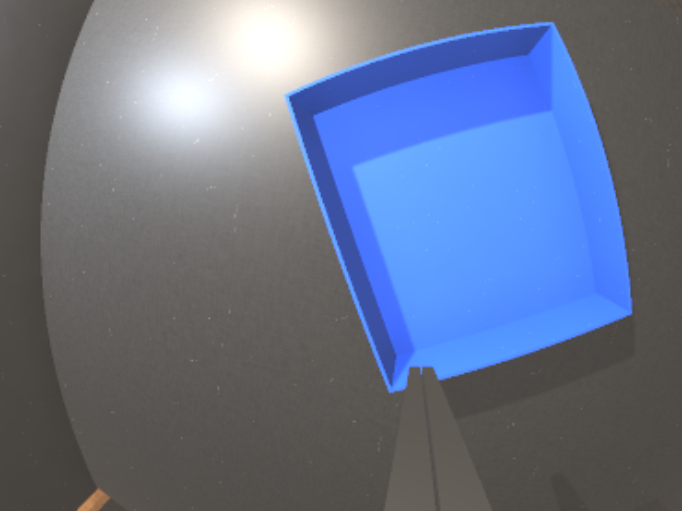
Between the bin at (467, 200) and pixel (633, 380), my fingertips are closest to the bin at (467, 200).
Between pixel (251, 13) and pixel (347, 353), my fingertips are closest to pixel (347, 353).
